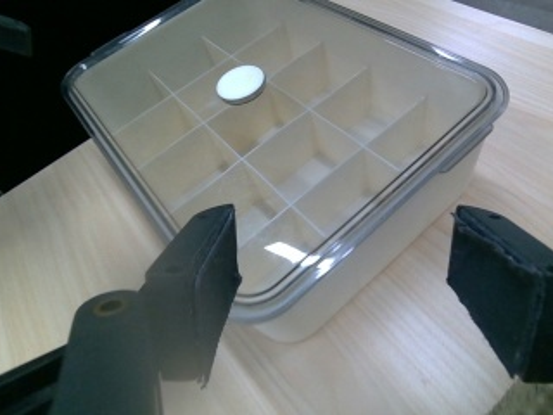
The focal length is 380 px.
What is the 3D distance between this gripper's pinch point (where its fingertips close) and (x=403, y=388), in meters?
0.143

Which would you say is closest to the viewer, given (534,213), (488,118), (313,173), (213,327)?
(213,327)

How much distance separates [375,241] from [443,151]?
59 mm

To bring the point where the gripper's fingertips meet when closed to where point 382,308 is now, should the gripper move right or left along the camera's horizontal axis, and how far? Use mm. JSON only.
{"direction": "right", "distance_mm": 48}

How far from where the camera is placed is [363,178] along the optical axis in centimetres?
26.6

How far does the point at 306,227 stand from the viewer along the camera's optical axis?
0.231 meters

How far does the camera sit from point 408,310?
0.227 m

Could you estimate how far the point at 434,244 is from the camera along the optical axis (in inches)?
9.65

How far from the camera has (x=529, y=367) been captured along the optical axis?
2.71 inches

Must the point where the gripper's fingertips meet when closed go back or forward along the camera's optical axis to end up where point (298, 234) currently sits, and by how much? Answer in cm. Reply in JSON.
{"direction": "forward", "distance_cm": 14.0}

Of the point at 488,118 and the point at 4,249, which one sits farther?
the point at 4,249

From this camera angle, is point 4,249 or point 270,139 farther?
point 4,249

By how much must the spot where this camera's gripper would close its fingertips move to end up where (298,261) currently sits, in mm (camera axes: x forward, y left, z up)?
(64, 9, -19)

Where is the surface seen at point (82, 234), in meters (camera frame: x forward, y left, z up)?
(0.341, 0.168, -0.023)

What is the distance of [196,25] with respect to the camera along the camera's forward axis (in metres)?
0.359

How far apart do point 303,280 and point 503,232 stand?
0.104 metres

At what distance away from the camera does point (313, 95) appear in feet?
1.146

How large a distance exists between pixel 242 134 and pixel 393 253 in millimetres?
167

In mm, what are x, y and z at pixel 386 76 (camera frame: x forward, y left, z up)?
(279, -84, 100)

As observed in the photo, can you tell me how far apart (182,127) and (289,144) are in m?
0.117

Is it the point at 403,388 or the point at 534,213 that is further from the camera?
the point at 534,213

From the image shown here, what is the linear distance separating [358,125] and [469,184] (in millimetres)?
105

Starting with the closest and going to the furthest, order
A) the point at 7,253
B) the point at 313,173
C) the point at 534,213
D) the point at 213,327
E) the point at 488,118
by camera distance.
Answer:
the point at 213,327
the point at 488,118
the point at 534,213
the point at 313,173
the point at 7,253

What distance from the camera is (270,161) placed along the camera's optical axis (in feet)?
0.934

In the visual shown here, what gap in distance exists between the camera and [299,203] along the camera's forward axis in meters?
0.239

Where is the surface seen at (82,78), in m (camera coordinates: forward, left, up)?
(0.331, 0.163, 0.109)

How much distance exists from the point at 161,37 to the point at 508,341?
36.6cm
